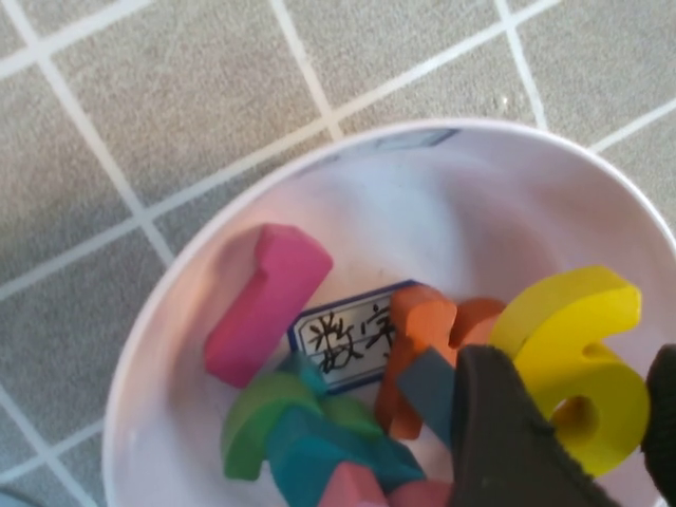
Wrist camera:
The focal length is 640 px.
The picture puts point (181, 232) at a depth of 5.8 in.
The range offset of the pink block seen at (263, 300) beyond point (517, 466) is 2.7 in.
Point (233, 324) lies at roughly 5.7 in from the camera.
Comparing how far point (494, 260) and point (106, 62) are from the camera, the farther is point (494, 260).
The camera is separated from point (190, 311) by 5.8 in.
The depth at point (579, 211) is 5.7 in.
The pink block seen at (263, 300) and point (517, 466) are 3.1 in apart.
